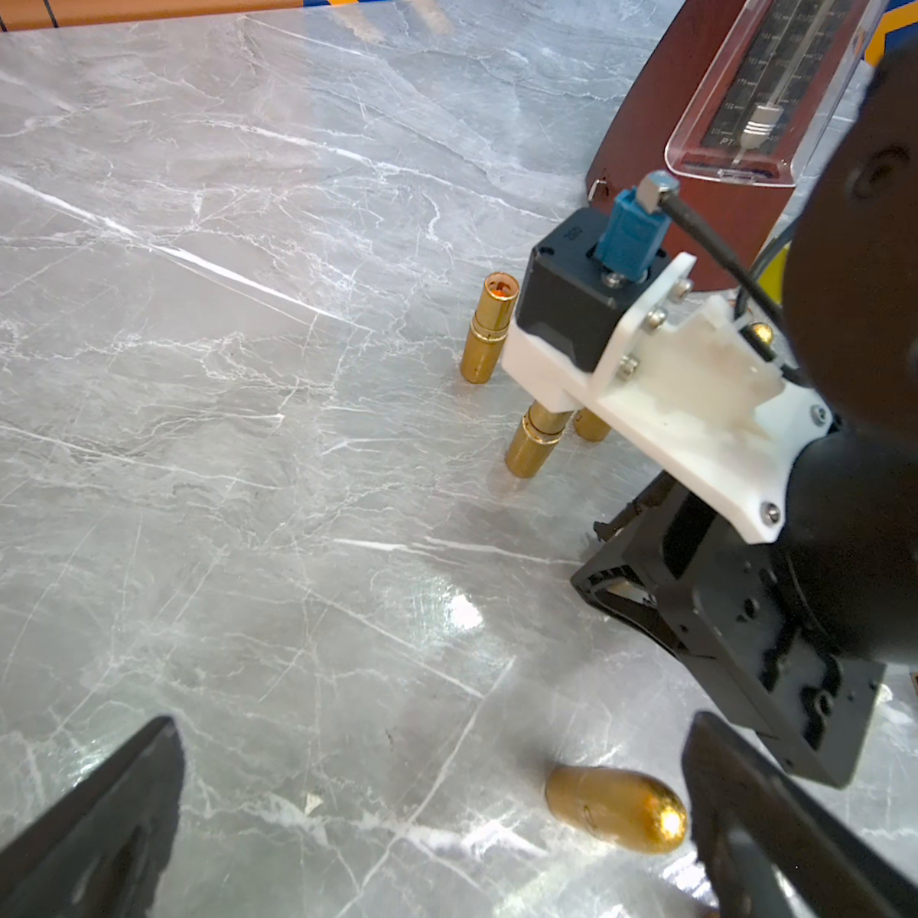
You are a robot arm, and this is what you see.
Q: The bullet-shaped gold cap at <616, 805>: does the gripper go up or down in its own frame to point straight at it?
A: down
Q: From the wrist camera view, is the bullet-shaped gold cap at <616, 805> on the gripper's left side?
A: No.
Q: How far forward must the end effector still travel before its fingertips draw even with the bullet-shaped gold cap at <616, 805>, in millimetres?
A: 25
